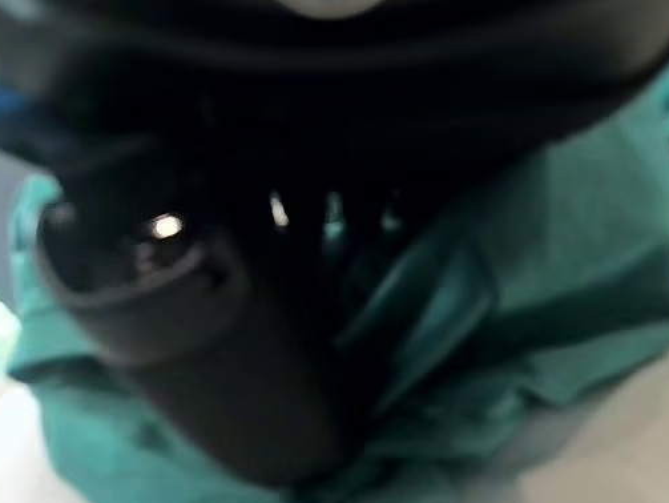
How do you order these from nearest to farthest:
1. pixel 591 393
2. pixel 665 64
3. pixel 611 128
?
pixel 665 64
pixel 611 128
pixel 591 393

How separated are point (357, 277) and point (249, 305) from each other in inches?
1.43

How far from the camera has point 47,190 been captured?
0.180 meters

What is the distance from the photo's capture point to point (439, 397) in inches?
4.27

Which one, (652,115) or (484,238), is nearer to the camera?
(484,238)

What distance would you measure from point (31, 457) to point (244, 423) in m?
0.248

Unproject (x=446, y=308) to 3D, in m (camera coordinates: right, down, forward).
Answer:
(0.025, 0.013, 0.089)

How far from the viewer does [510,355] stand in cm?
11.0

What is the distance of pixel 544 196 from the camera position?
8.8 cm

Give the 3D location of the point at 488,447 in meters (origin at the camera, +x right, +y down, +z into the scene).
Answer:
(0.048, 0.061, 0.118)

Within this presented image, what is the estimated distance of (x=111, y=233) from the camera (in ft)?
0.207

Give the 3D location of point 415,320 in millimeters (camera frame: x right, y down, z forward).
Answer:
(19, 16, 90)

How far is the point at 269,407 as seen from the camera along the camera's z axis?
0.242 ft

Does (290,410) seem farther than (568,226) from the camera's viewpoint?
No

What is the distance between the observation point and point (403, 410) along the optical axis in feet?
0.321

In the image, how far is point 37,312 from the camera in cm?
11.7

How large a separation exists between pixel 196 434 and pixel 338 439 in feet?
0.089

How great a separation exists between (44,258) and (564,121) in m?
0.083

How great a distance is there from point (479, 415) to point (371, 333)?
0.053m

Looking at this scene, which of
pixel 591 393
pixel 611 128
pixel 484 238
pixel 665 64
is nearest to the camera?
pixel 665 64

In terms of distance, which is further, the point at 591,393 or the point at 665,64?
the point at 591,393

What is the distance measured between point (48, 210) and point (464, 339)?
0.090 m

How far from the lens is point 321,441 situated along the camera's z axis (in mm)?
78
